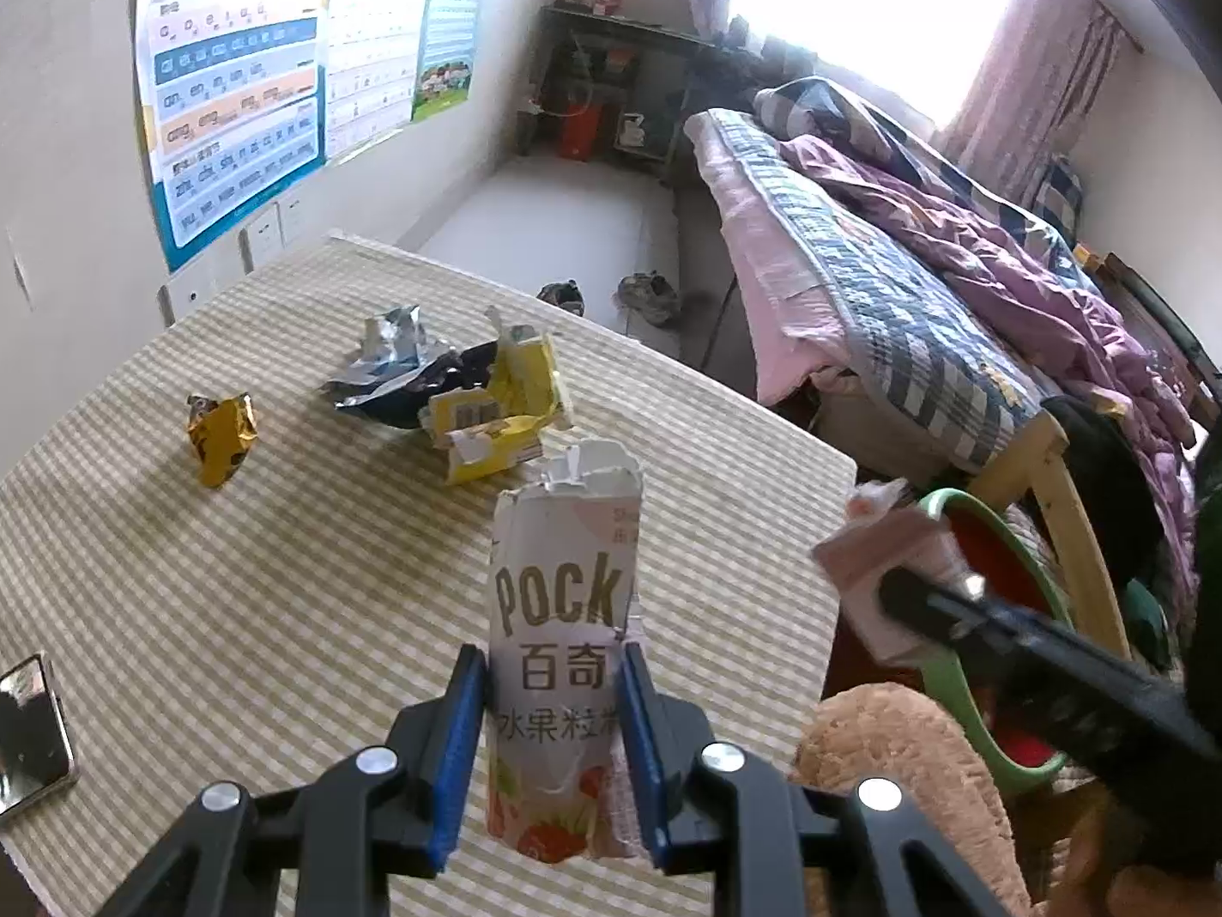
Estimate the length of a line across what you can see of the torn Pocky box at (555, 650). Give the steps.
Physical size ≈ 2.8 cm
Edge pixels: (490, 649), (619, 652)
Size in pixels = √((619 − 490)² + (652 − 649)²) = 129 px
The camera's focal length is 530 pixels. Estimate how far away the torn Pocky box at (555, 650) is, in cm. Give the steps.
Distance from the camera = focal length × physical size ÷ size in pixels = 530 × 2.8 ÷ 129 = 11.5 cm
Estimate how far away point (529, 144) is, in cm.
183.8
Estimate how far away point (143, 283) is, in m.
0.424
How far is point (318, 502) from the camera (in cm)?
27.1
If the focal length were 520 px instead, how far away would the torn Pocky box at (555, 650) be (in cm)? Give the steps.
Distance from the camera = focal length × physical size ÷ size in pixels = 520 × 2.8 ÷ 129 = 11.3 cm
